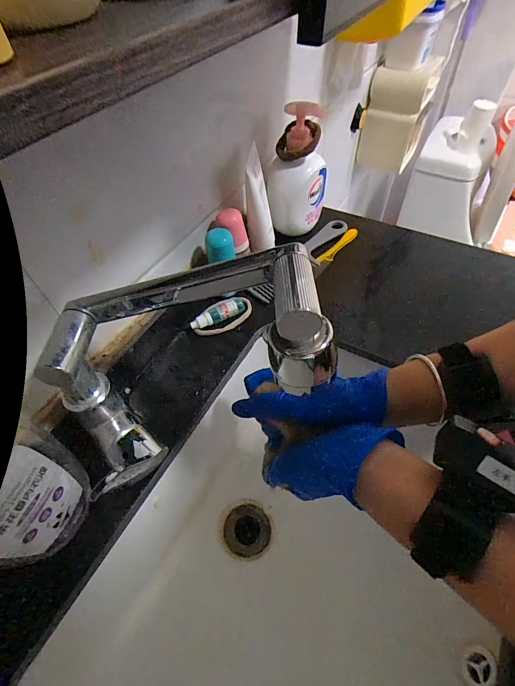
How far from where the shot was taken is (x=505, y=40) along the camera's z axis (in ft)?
3.598

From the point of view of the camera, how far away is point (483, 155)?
3.325 ft

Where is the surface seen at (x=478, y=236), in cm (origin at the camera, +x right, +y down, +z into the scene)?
(70.8, -34.2, 109.5)

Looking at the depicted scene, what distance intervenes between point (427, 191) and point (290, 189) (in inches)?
30.38

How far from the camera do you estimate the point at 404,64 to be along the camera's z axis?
76.8 centimetres

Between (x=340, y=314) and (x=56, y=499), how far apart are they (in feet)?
1.420

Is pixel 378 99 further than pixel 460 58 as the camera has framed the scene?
No

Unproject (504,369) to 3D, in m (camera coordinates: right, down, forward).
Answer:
(0.208, 0.022, 0.287)

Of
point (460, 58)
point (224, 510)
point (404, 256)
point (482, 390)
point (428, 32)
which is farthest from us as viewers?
point (460, 58)

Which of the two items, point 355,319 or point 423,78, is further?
point 423,78

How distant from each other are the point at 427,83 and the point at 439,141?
341mm

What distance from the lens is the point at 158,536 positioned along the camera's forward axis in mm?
409

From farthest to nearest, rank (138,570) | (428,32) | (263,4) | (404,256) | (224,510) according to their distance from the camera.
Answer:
1. (428,32)
2. (404,256)
3. (224,510)
4. (138,570)
5. (263,4)

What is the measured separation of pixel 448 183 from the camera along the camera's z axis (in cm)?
100.0

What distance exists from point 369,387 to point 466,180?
977mm

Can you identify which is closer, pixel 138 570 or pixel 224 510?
pixel 138 570

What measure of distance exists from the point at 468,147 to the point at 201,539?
1.236 meters

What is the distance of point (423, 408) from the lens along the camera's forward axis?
0.293 meters

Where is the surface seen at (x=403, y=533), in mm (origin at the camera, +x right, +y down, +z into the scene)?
(99, 129, 231)

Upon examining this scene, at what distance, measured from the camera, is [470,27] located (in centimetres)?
102.7

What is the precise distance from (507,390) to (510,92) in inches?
59.68

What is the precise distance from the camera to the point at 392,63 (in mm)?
752

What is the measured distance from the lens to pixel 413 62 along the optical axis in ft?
2.522
